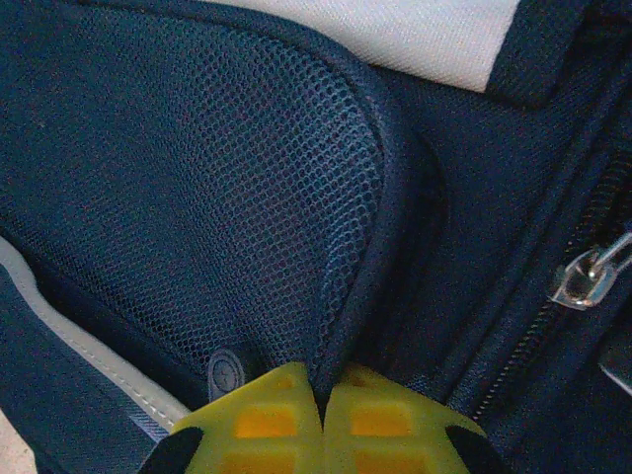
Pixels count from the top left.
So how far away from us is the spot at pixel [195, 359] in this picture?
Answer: 4.3 inches
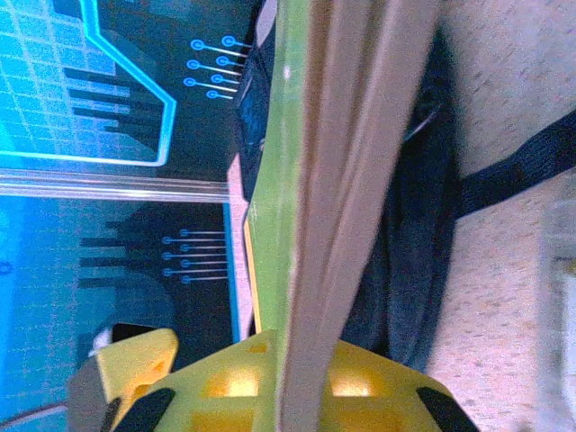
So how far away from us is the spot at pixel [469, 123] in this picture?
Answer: 8.9 inches
